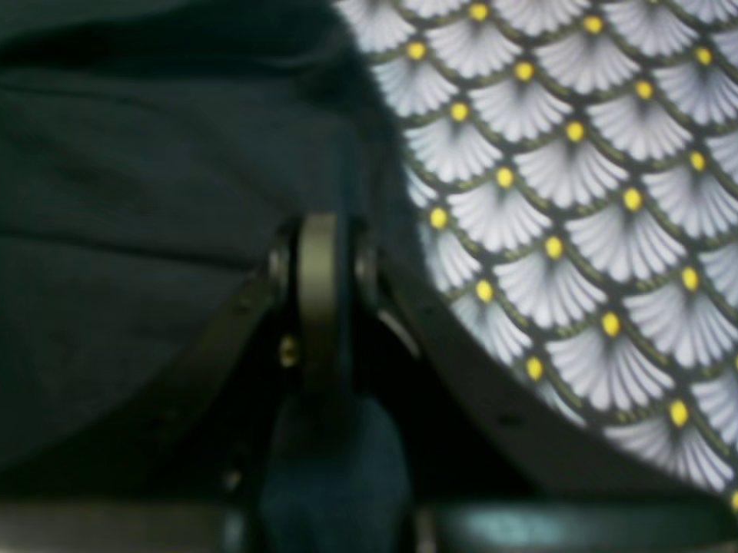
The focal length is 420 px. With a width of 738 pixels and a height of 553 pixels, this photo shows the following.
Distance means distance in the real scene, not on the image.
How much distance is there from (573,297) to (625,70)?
0.085 meters

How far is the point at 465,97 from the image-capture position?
157 millimetres

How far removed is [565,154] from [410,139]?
0.054 meters

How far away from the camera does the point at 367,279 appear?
3.67 inches

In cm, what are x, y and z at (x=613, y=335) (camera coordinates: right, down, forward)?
(8.0, 1.9, 14.4)

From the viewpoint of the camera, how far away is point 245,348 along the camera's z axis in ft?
0.239

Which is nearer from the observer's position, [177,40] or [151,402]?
[151,402]

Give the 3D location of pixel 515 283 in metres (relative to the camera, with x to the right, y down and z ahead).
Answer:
(0.049, 0.002, 0.146)

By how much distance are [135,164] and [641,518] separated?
169 millimetres

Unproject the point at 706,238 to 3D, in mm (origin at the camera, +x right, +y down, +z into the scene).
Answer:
(112, -13, 148)

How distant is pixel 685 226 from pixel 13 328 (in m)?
0.233

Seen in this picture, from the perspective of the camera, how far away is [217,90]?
0.156 m

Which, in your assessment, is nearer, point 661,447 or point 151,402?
point 151,402

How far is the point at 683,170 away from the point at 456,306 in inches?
3.60

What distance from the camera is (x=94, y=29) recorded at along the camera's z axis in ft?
0.495

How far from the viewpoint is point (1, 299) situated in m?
0.140

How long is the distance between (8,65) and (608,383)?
0.249 meters

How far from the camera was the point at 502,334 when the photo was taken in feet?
0.471

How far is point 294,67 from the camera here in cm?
15.5

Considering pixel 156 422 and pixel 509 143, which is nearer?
pixel 156 422

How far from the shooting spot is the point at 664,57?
0.519ft
